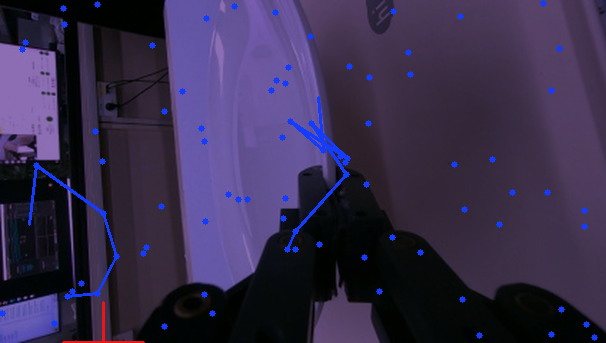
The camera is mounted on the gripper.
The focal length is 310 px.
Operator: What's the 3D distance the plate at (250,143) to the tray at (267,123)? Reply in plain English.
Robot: Around 1.0 in.
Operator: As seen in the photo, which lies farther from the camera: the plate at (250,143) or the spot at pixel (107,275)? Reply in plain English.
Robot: The spot at pixel (107,275) is the farther one.
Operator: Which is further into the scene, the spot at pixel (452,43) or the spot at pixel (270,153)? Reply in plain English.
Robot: The spot at pixel (270,153) is further.
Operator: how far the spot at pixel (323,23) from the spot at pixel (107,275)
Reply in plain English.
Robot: About 61.0 in, straight-line.
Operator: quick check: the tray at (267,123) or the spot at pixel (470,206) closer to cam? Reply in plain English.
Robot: That's the spot at pixel (470,206).
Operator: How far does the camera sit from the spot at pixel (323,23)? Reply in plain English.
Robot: It's about 8.9 in away.
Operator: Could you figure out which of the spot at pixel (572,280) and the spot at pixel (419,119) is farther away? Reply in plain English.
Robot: That's the spot at pixel (419,119).
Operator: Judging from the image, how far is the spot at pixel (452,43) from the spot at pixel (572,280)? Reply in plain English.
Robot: They're about 4.6 in apart.
